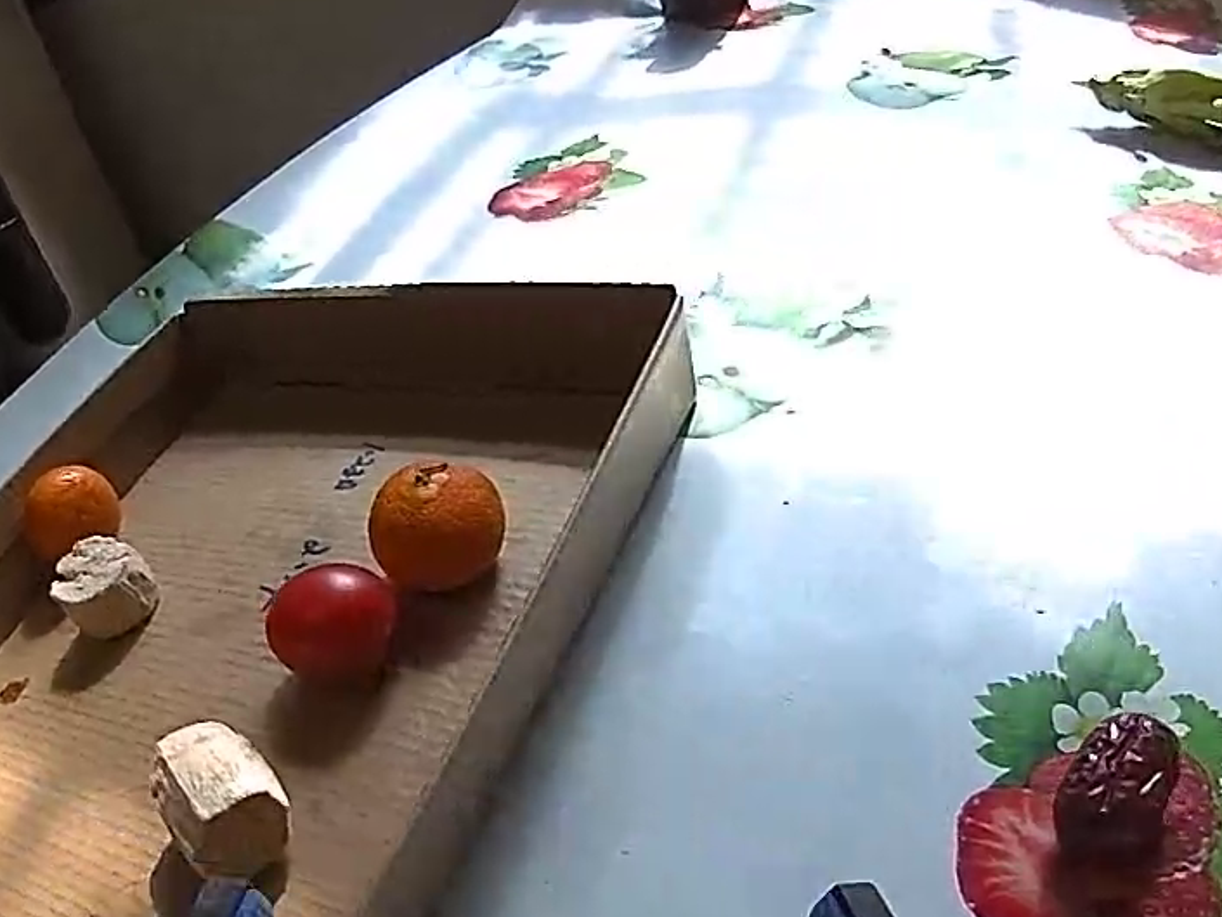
Estimate, in the real 3D scene, the distance from the red date at column 1115, row 787 to the red tomato at column 335, row 616. Round it.
Answer: 7 inches
Across, is the red tomato bigger than 2 inches?
Answer: No
